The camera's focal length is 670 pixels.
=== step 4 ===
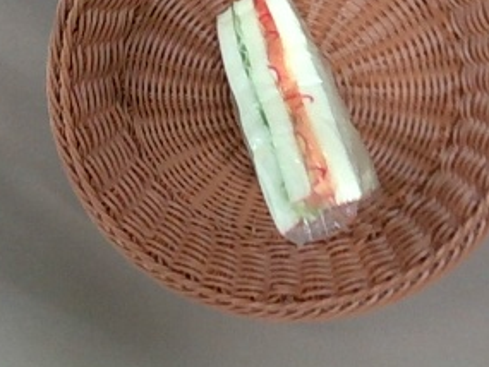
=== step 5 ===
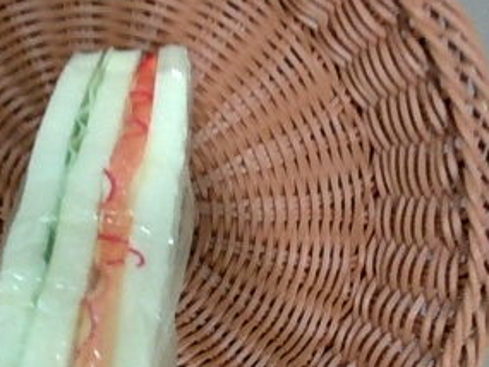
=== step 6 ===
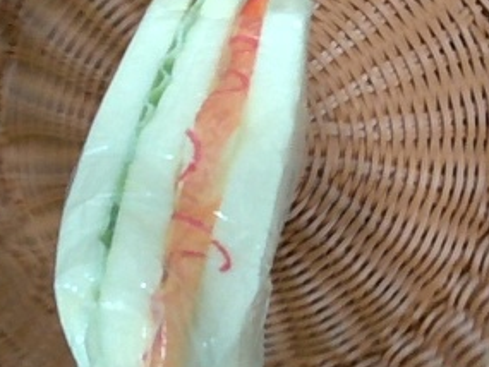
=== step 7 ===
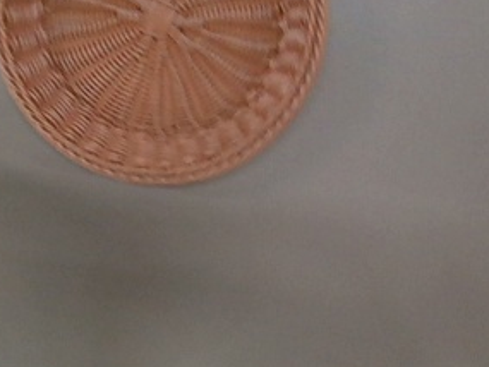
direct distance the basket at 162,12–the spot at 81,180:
18.4 cm
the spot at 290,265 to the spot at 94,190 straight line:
21.2 cm
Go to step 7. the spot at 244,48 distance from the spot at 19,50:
20.4 cm
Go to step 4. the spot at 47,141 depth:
48.0 cm
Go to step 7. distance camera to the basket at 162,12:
61.0 cm
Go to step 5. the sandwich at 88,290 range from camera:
18.6 cm
